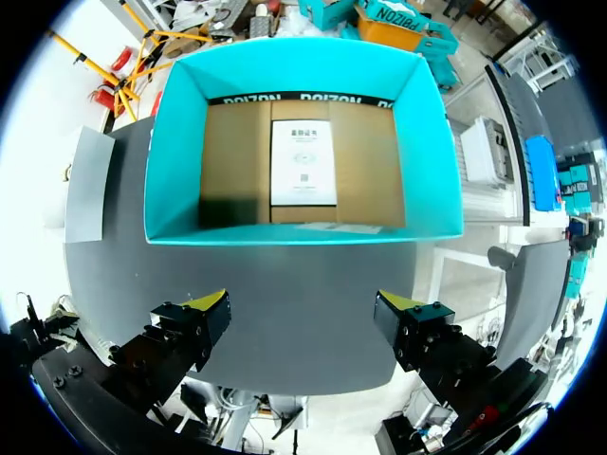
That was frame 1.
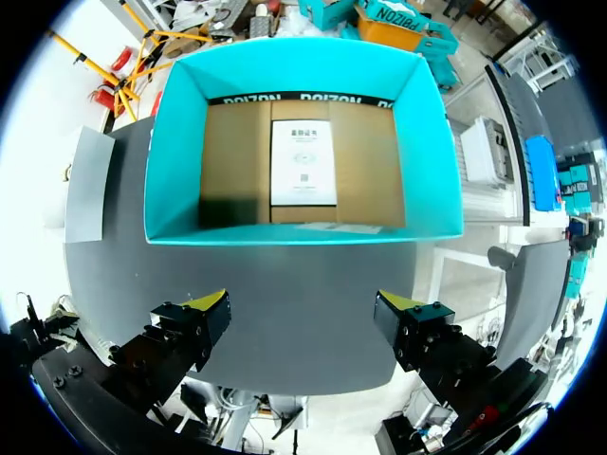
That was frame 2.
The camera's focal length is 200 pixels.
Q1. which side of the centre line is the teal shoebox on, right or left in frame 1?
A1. Left

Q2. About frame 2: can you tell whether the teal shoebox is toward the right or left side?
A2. Left

